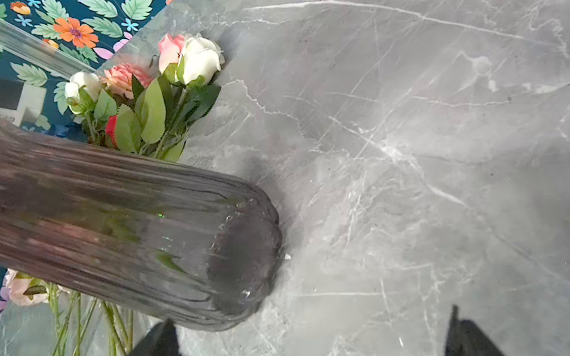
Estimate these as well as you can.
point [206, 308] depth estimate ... 0.26 meters
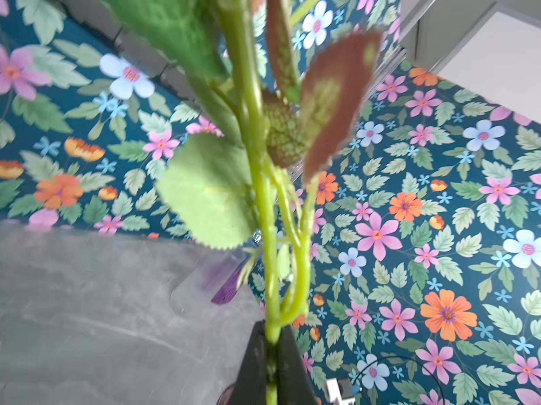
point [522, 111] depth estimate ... 0.66 meters
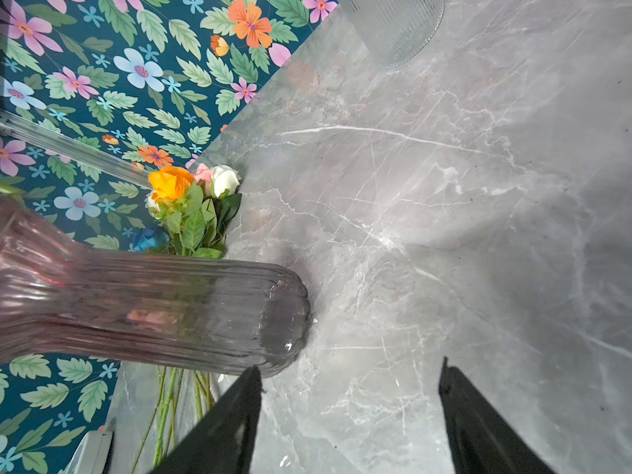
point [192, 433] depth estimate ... 0.07 meters
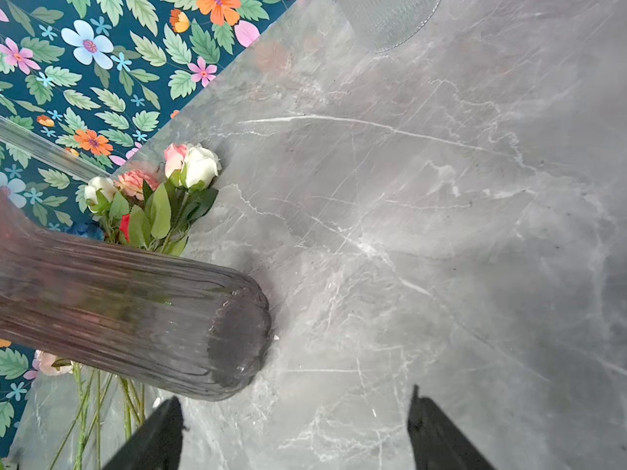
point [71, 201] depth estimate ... 0.83 meters
